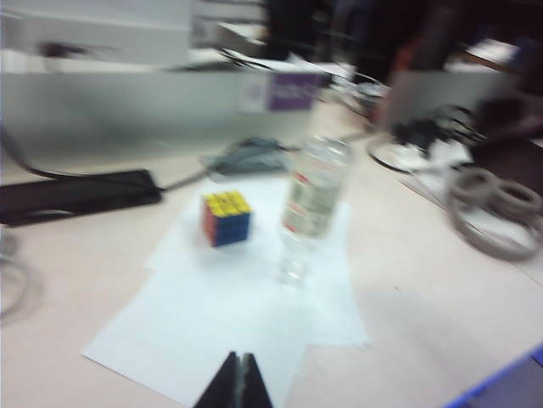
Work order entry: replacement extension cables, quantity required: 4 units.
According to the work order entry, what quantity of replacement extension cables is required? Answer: 4 units
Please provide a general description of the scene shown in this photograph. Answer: The slightly blurred photograph shows a pale tabletop on which a puzzle cube and a clear bottle with a label stand on white sheets of paper. Cables, a black power strip and rolls of tape lie around them, with a low partition behind. The dark tips of a gripper are visible at the bottom edge.
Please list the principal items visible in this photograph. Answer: Puzzle cube, clear bottle, white paper, cables, black power strip, rolls of tape
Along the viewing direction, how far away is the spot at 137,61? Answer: 0.748 m
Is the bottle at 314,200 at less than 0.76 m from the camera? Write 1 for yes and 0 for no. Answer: 1
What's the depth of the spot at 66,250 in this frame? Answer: 0.506 m
